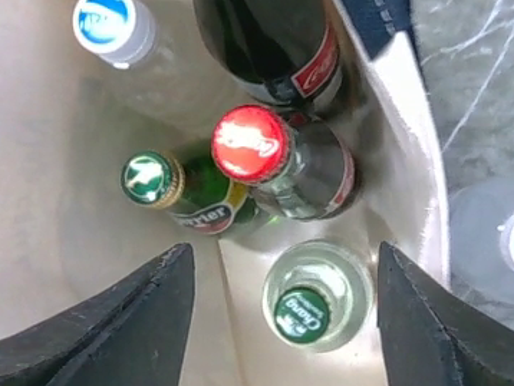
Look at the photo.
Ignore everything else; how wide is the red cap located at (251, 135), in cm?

2.7

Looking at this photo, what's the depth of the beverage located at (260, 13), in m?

0.224

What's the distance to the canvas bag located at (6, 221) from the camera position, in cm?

27.4

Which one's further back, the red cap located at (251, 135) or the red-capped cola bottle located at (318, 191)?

red-capped cola bottle

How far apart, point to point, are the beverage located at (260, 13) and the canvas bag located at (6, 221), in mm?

162

